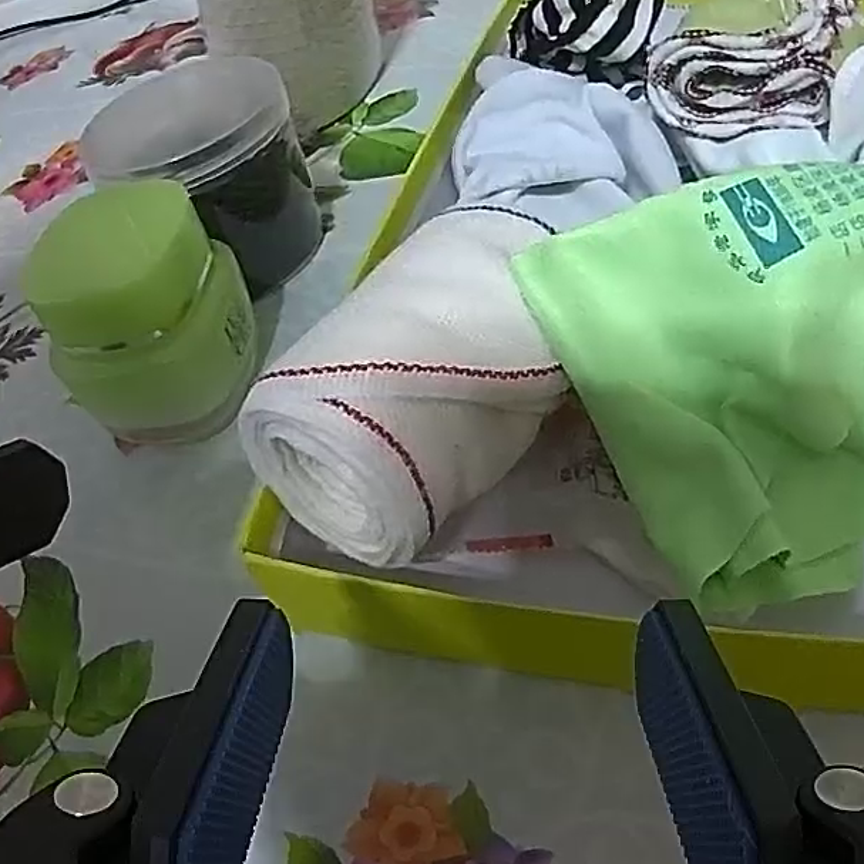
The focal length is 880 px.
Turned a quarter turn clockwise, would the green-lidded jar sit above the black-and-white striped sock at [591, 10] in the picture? Yes
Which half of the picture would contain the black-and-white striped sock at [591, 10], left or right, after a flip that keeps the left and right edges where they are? Right
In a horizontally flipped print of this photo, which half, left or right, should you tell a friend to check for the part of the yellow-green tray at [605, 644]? Left
